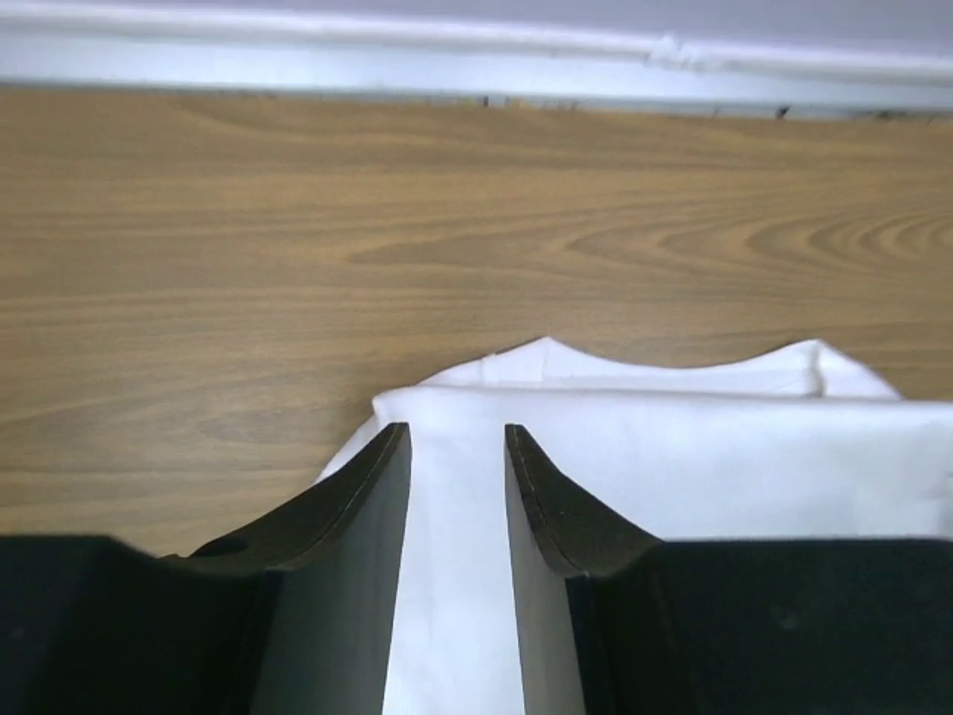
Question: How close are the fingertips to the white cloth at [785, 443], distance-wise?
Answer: 17.6 cm

